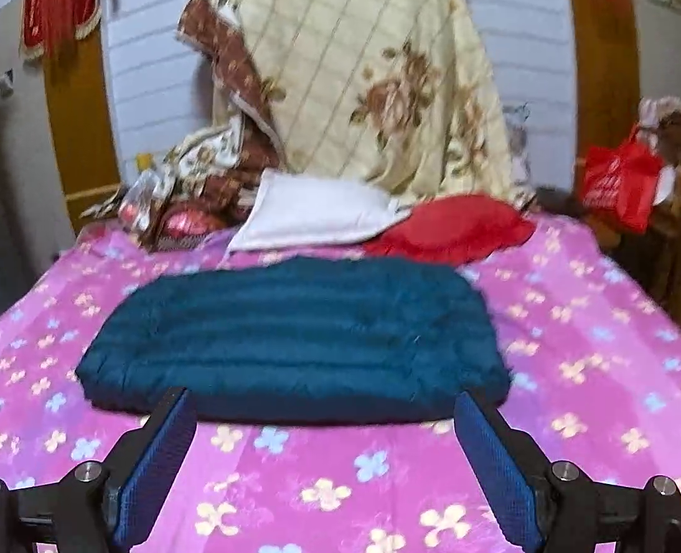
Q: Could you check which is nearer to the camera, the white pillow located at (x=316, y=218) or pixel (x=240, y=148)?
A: Between the white pillow located at (x=316, y=218) and pixel (x=240, y=148), the lens is nearest to the white pillow located at (x=316, y=218).
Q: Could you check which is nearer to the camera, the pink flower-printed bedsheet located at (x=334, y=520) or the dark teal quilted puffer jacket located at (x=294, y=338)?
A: Between the pink flower-printed bedsheet located at (x=334, y=520) and the dark teal quilted puffer jacket located at (x=294, y=338), the lens is nearest to the pink flower-printed bedsheet.
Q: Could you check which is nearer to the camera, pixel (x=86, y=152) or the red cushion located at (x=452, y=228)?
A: Between pixel (x=86, y=152) and the red cushion located at (x=452, y=228), the lens is nearest to the red cushion located at (x=452, y=228).
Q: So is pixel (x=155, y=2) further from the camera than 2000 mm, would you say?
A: no
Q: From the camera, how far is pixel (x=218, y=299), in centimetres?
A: The distance from the camera to pixel (x=218, y=299) is 51.9 cm.
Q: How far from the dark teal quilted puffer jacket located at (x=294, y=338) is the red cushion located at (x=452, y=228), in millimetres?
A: A string stretched from the red cushion located at (x=452, y=228) to the dark teal quilted puffer jacket located at (x=294, y=338) would measure 509 mm.
